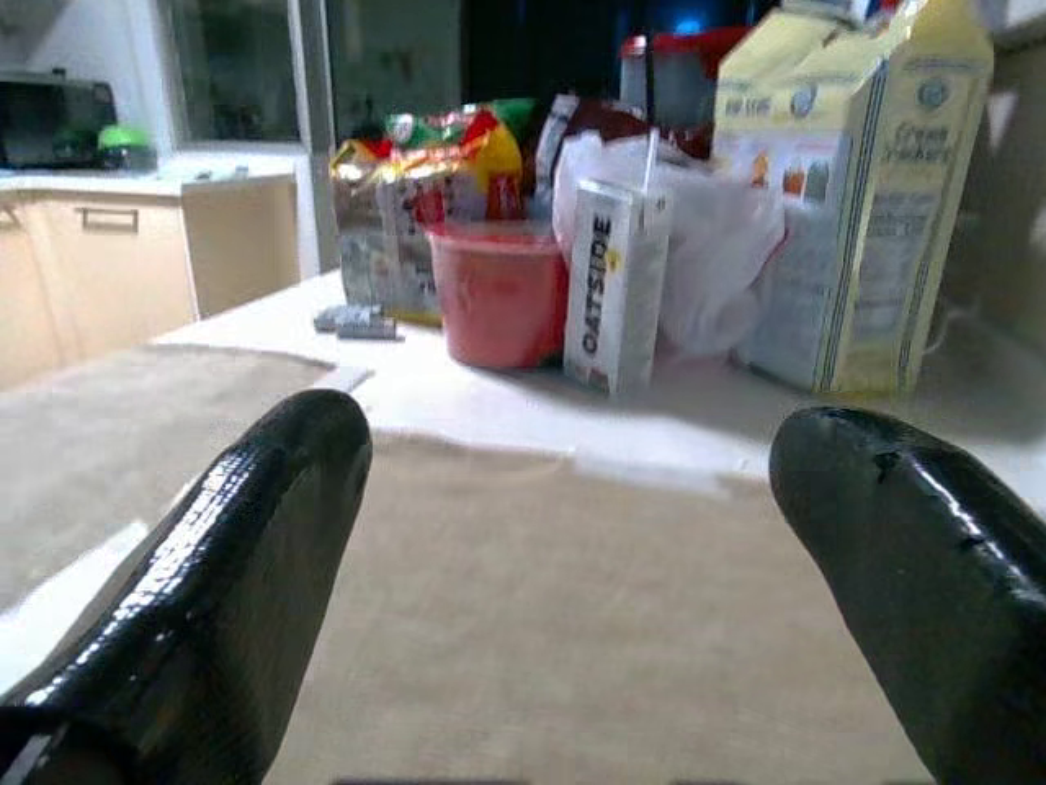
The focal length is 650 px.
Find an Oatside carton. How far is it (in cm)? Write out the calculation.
Location: (612, 285)
Opposite edges: (605, 391), (625, 186)
Span in pixels = sqrt((625 - 605)^2 + (391 - 186)^2) = 206 px
Real span ≈ 11.7 cm
Distance from the camera = focal length * real span / span in pixels = 650 * 11.7 / 206 = 36.9 cm
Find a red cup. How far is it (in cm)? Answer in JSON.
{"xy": [499, 295], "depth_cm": 40.4}
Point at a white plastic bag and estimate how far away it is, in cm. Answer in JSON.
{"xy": [713, 247], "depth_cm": 36.5}
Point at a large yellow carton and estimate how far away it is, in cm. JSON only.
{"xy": [850, 195], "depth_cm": 34.5}
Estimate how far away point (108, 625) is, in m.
0.05
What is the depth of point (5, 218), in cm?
182.4
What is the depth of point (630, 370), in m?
0.38
